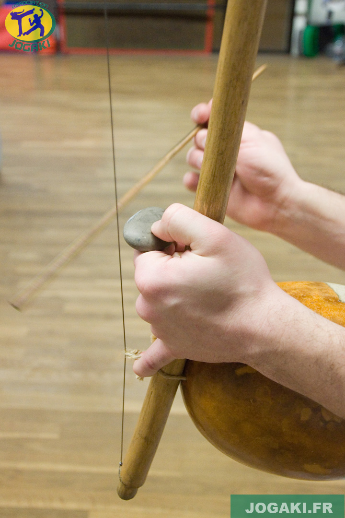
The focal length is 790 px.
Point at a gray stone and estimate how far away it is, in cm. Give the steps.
Position in the image: (143, 230)
Opposite edges: (143, 251), (145, 208)
Size in pixels = sqrt((145 - 143)**2 + (251 - 208)**2) = 43 px
Actual size ~ 3.6 cm
Depth = focal length * actual size / size in pixels = 790 * 3.6 / 43 = 66.1 cm
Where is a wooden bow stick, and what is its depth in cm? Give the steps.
Position in the image: (99, 226)
Opposite edges: (15, 306), (265, 64)
Size in pixels = sqrt((265 - 15)**2 + (306 - 64)**2) = 348 px
Actual size ~ 31.1 cm
Depth = focal length * actual size / size in pixels = 790 * 31.1 / 348 = 70.6 cm
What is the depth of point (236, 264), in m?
0.60
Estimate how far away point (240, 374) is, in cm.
68.5
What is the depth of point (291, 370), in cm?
62.5
